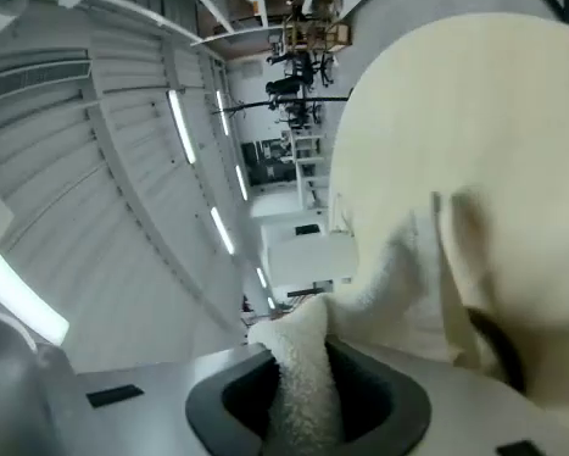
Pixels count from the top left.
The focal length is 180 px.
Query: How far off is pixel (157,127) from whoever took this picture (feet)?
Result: ~8.6 feet.
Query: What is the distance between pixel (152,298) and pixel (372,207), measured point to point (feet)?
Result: ~9.9 feet.
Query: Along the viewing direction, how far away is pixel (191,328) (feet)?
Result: ~9.8 feet.
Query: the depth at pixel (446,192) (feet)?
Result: ~0.4 feet.
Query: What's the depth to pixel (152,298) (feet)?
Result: ~7.5 feet.
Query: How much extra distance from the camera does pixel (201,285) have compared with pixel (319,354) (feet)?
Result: ~11.9 feet.
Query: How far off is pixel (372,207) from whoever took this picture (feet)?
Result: ~0.9 feet.
